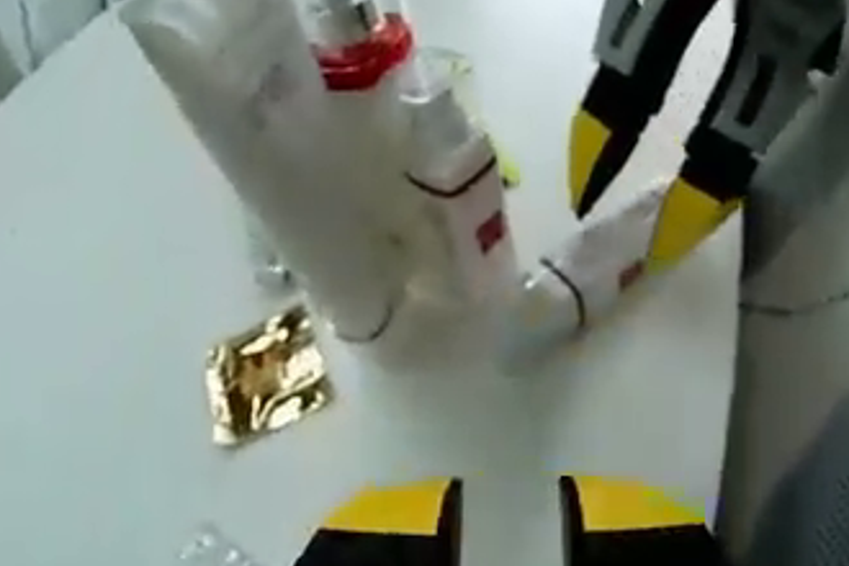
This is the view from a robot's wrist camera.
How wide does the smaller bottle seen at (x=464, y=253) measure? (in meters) Approx. 0.035 m
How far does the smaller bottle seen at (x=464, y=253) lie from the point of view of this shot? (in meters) Approx. 0.210 m
